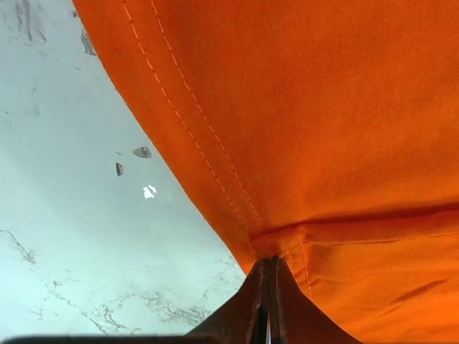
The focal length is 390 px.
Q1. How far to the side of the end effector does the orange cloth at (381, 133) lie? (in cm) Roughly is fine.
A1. That's 3 centimetres to the right.

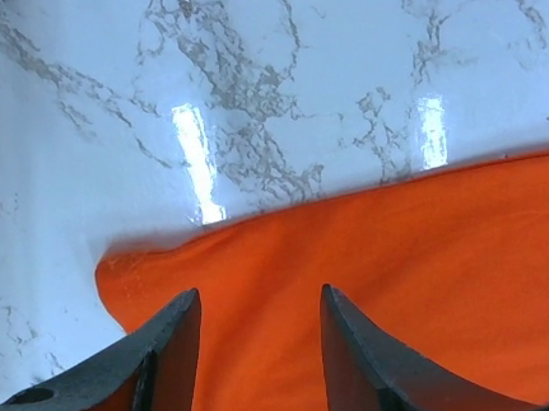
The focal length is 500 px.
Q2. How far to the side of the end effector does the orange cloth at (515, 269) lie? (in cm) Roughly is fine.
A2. That's 11 centimetres to the right.

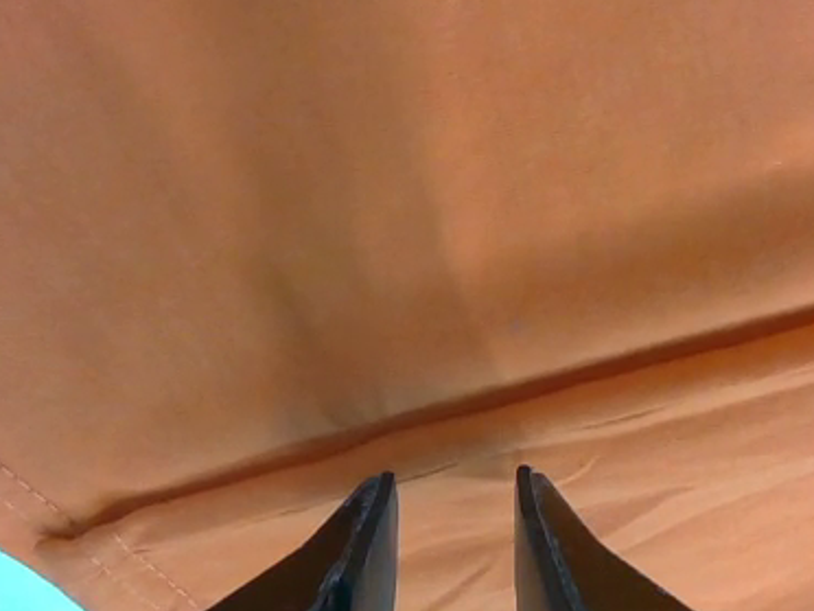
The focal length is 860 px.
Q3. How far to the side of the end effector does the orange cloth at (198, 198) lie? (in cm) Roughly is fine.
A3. That's 4 centimetres to the left.

